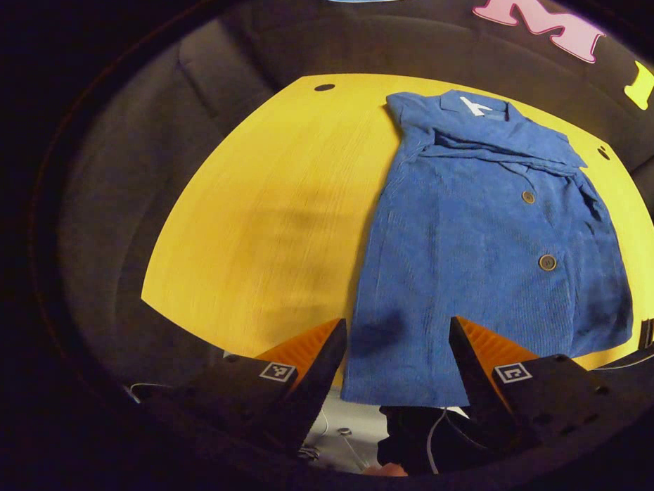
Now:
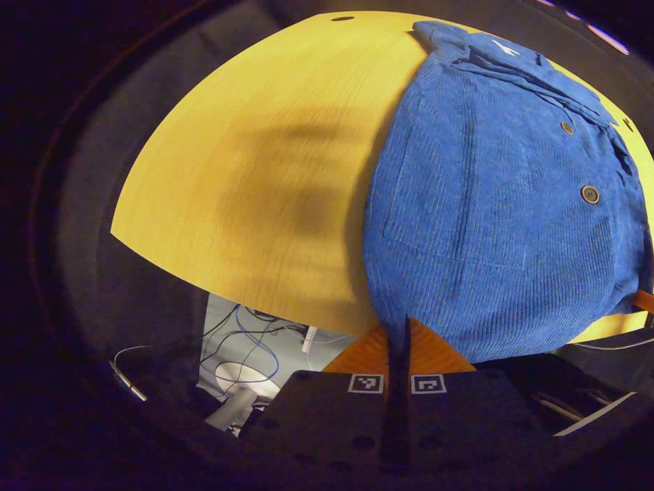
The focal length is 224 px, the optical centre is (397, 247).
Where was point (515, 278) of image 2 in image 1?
hidden
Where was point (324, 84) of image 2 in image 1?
[316, 190]
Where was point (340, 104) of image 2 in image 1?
[331, 213]
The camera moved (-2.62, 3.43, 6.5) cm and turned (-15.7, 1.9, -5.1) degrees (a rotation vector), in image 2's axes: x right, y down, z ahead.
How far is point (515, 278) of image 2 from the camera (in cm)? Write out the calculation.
In image 1: hidden, so can't triangulate
Depth by eye ≈ 15.4 cm
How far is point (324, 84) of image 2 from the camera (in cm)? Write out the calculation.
In image 1: (316, 190)
Lens distortion: too large to triangulate
Depth by eye ≈ 17.6 cm
